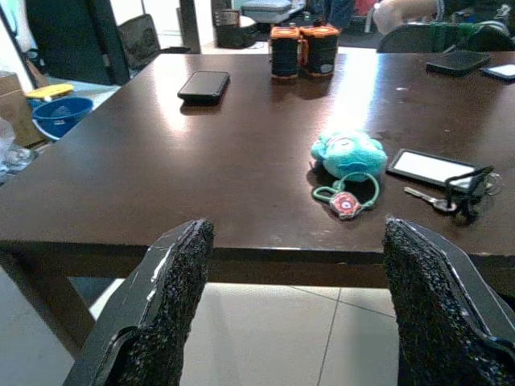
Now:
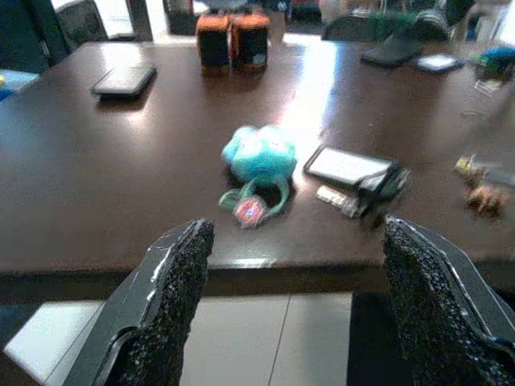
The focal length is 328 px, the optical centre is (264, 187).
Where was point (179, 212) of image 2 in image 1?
[274, 203]
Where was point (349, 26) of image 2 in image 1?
[407, 38]
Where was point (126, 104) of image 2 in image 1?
[206, 107]
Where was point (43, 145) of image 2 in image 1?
[138, 141]
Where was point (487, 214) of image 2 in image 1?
out of view
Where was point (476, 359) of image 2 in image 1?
on the gripper
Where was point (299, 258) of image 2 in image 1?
hidden
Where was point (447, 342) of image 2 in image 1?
on the gripper
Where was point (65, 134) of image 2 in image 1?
[156, 132]
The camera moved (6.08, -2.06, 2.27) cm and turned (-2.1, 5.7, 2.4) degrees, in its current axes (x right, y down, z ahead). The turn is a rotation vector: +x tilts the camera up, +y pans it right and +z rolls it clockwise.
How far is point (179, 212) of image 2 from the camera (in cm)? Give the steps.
In image 1: (274, 203)
Lens distortion: small
With the camera's turn undone = (274, 203) rotated by (2.1, -5.7, -2.4) degrees = (242, 191)
Parallax in x = 242 - 179 = 63 px
Pixels from centre = 242 - 264 = -22 px
Depth = (focal length × move right - pixels from centre × move ahead) / parallax = (328 × 6.08 - (-22) × 2.27) / 63 = (1994.24 - (-49.94)) / 63 = 2044.18 / 63 = 32.4 cm
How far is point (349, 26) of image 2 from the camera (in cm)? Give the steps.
In image 1: (407, 38)
Lens distortion: small
With the camera's turn undone = (407, 38) rotated by (2.1, -5.7, -2.4) degrees = (365, 24)
Parallax in x = 365 - 349 = 16 px
Pixels from centre = 365 - 264 = 101 px
Depth = (focal length × move right - pixels from centre × move ahead) / parallax = (328 × 6.08 - 101 × 2.27) / 16 = (1994.24 - 229.27) / 16 = 1764.97 / 16 = 110.3 cm
